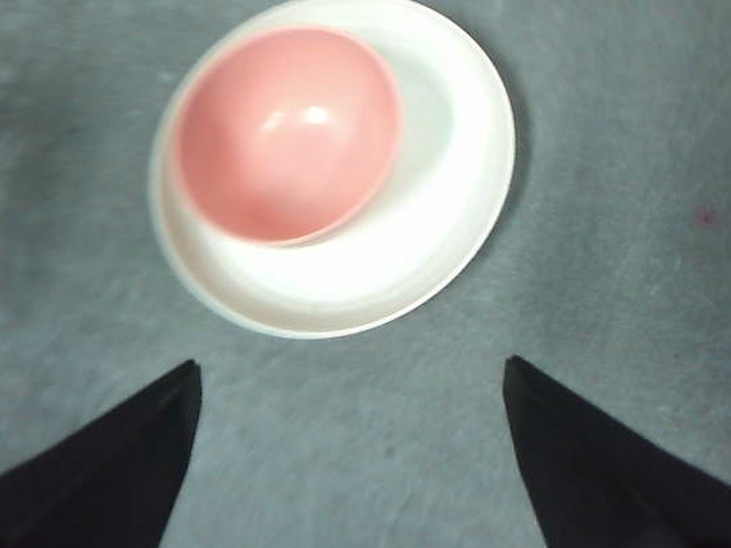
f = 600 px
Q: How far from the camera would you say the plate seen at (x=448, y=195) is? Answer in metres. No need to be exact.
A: 0.34 m
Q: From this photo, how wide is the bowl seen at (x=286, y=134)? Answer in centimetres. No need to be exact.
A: 12 cm
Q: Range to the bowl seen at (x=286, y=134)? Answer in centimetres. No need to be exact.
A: 37 cm
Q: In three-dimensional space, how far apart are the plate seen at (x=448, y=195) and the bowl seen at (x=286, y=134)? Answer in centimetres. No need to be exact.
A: 11 cm
